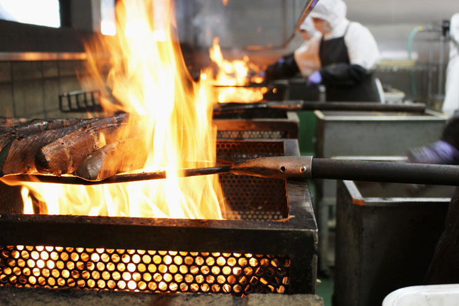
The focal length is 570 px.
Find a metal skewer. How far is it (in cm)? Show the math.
Location: (320, 105)
Edge pixels: (215, 107), (425, 107)
Span in pixels = 425 - 215 = 210 px
True span ≈ 79.5 cm
Distance = focal length × true span / span in pixels = 570 × 79.5 / 210 = 215.8 cm
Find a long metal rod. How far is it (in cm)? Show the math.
Location: (120, 176)
Edge pixels: (6, 178), (229, 171)
Span in pixels = √((229 - 6)² + (178 - 171)²) = 223 px
True span ≈ 52.9 cm
Distance = focal length × true span / span in pixels = 570 × 52.9 / 223 = 135.2 cm
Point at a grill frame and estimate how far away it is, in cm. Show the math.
Location: (258, 125)
Edge pixels: (216, 126), (299, 124)
Span in pixels = √((299 - 216)² + (126 - 124)²) = 83 px
True span ≈ 27.7 cm
Distance = focal length × true span / span in pixels = 570 × 27.7 / 83 = 190.2 cm
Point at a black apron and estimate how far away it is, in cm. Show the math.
Location: (345, 91)
Edge pixels: (322, 36), (362, 101)
Span in pixels = √((362 - 322)² + (101 - 36)²) = 76 px
True span ≈ 43.1 cm
Distance = focal length × true span / span in pixels = 570 × 43.1 / 76 = 323.2 cm
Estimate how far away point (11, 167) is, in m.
1.327
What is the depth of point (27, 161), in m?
1.345
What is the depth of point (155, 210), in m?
1.482
